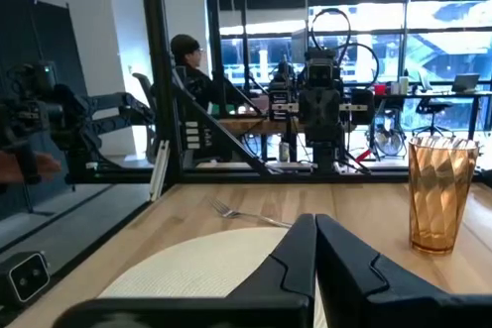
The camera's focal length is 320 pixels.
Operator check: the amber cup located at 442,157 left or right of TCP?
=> Right.
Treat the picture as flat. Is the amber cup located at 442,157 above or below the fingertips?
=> Above.
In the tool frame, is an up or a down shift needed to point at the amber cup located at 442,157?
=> Down.
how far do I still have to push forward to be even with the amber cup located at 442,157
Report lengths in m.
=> Roughly 0.300 meters.
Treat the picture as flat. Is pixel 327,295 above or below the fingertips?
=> Below.
